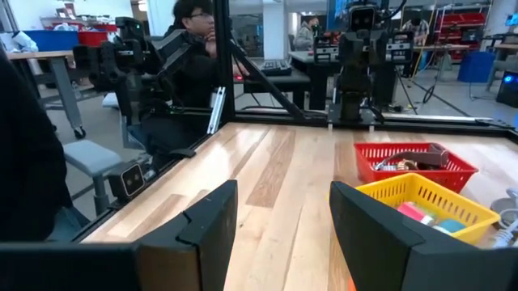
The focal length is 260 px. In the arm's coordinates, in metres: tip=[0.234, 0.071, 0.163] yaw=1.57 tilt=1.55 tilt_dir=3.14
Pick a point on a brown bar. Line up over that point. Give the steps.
Brown bar: at (414, 155)
Spot straight below the gripper: below the image
Error right in the image ≈ 0.252 m
Error up in the image ≈ 0.315 m
Image right, in the arm's axes = (cos(yaw), sin(yaw)) = (cos(1.57), sin(1.57)) = (0.001, 1.000)
Image up, in the arm's axes = (-sin(yaw), cos(yaw)) = (-1.000, 0.001)
Move = error right × image right + error up × image up = 0.252 × (0.001, 1.000) + 0.315 × (-1.000, 0.001) = (-0.315, 0.252) m
Goal = tip + move = (0.234, 0.071) + (-0.315, 0.252) = (-0.081, 0.323) m
Length of the move = √((-0.315)² + 0.252²) = 0.403 m
Already lined up (within 0.02 m)? 0.403 ≥ 0.02, so no
